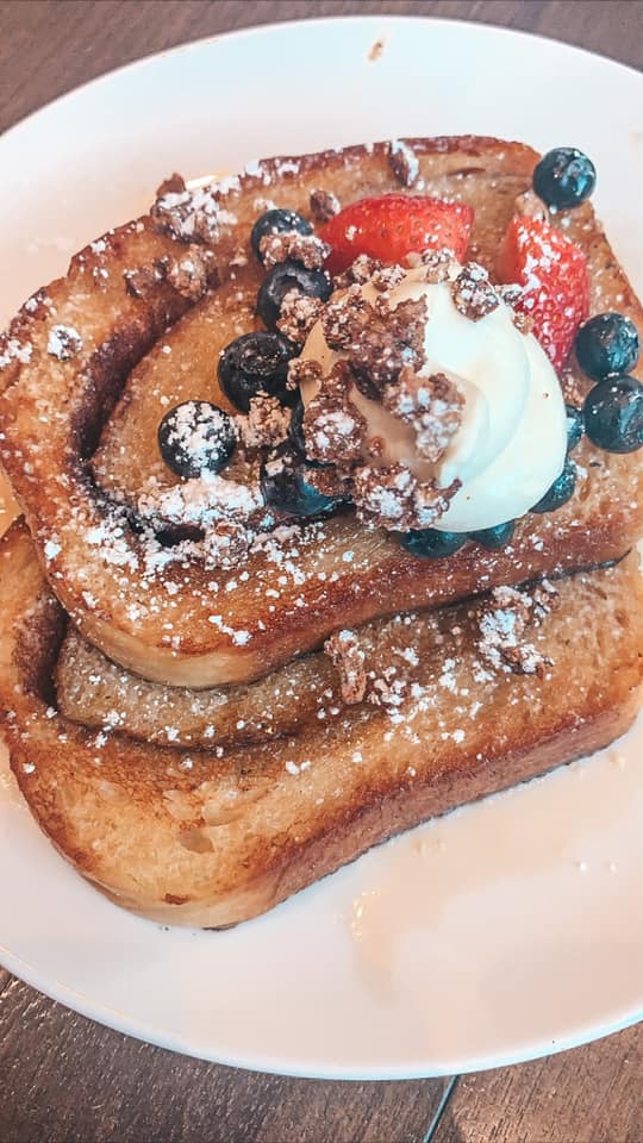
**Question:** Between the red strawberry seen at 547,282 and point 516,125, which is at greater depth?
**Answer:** point 516,125

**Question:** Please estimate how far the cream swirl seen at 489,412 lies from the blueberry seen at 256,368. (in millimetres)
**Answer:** 46 mm

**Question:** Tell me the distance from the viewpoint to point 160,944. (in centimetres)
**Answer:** 22.3 cm

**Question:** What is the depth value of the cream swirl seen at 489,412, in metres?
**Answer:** 0.204 m

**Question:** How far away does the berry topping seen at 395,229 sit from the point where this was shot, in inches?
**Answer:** 9.2 in

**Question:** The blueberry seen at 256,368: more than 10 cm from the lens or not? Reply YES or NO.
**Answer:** YES

